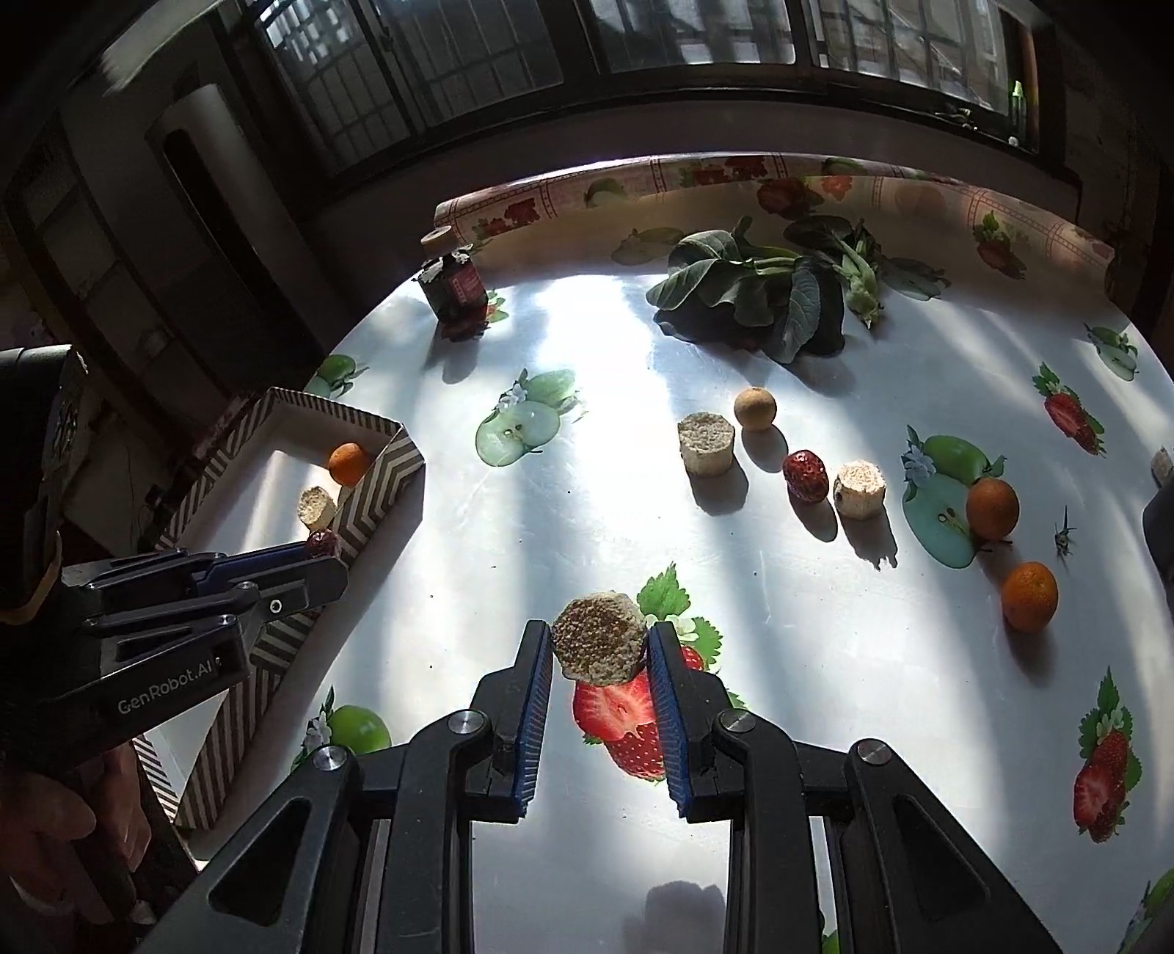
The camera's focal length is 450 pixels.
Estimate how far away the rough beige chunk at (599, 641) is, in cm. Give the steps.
Actual size: about 2.5 cm
Edges: (594, 593), (605, 684)
Size in pixels = sqrt((605 - 594)^2 + (684 - 593)^2) = 92 px
Distance = focal length * actual size / size in pixels = 450 * 2.5 / 92 = 12.2 cm
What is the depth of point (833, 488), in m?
0.20
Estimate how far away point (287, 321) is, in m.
1.43
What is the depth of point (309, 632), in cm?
24.0
